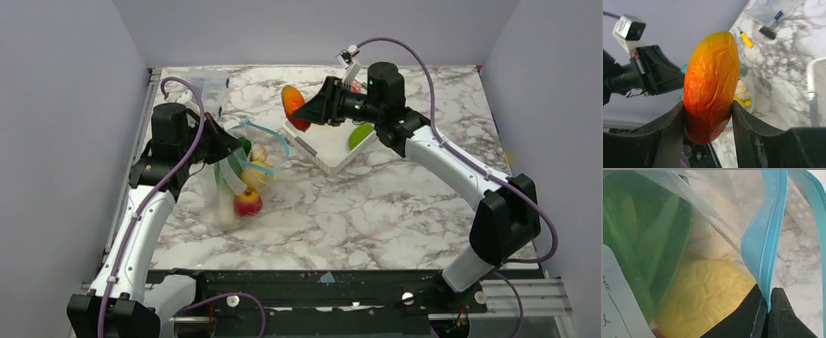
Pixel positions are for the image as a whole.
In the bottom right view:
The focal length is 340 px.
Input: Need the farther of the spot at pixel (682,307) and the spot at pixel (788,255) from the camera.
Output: the spot at pixel (788,255)
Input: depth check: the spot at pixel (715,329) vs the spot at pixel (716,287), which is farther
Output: the spot at pixel (716,287)
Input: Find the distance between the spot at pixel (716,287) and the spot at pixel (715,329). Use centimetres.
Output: 13.3 cm
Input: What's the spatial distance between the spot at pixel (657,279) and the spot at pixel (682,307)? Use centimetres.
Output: 2.5 cm
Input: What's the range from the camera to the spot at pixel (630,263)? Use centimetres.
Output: 23.1 cm
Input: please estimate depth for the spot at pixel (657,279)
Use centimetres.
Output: 23.6 cm
